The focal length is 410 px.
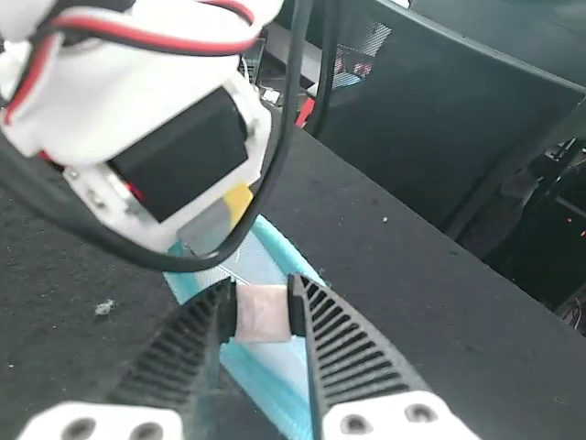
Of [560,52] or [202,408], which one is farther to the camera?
[560,52]

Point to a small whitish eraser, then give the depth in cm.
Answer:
[262, 314], 13.1 cm

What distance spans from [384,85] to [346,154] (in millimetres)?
141

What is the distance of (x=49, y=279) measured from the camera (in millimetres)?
286

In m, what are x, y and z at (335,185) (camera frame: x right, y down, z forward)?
(0.055, -0.035, 0.466)

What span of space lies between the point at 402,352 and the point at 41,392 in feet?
0.799

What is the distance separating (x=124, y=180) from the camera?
5.08 inches

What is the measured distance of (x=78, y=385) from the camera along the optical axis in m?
0.241

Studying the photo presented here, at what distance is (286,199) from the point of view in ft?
1.389

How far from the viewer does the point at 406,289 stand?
0.373m

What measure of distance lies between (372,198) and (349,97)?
31.7 centimetres

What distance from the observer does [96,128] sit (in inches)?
4.64

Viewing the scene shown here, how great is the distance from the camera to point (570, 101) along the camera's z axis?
0.541 metres

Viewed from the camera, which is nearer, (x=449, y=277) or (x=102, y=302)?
(x=102, y=302)

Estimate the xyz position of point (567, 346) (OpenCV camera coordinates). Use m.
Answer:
(0.253, 0.117, 0.374)

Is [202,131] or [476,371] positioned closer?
[202,131]

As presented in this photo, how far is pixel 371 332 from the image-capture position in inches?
3.99

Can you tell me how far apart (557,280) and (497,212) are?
610mm
